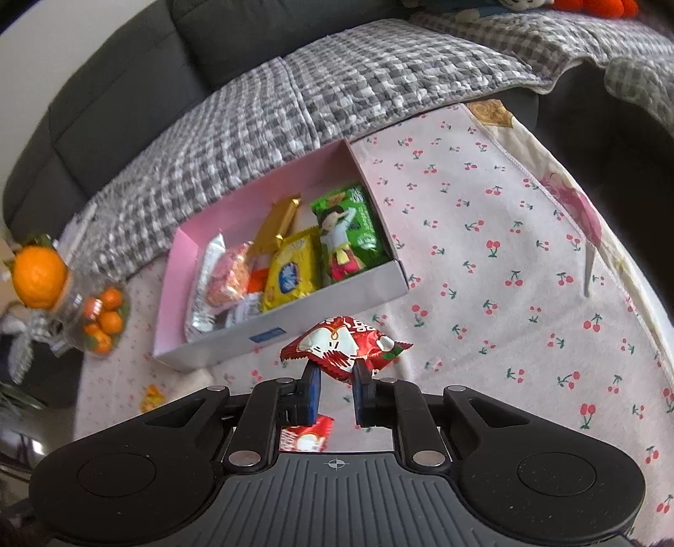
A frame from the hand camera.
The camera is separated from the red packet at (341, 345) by 13.3 centimetres.
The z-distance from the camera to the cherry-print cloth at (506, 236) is 23.6 centimetres.
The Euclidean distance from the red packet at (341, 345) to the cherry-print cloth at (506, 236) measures 18.7 centimetres.
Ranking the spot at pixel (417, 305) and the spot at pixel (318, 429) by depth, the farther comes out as the spot at pixel (417, 305).
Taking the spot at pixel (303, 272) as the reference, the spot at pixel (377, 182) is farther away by 5.9 centimetres.
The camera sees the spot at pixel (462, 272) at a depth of 23.8 centimetres.
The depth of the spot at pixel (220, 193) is 38.7 centimetres.
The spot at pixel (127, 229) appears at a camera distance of 43.3 centimetres.
